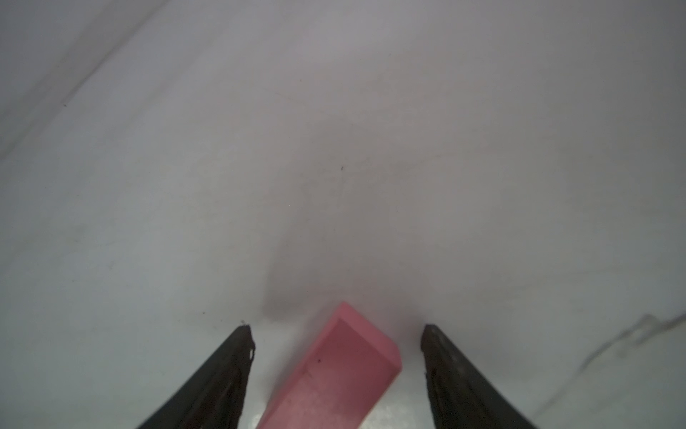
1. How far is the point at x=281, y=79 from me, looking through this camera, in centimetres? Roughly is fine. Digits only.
11
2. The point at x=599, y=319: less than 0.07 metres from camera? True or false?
False.
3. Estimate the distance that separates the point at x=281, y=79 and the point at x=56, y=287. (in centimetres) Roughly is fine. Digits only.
15
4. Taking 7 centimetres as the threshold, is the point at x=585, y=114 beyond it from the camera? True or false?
True.
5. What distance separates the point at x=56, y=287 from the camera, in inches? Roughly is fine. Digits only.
5
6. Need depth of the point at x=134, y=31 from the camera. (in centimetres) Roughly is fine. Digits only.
12
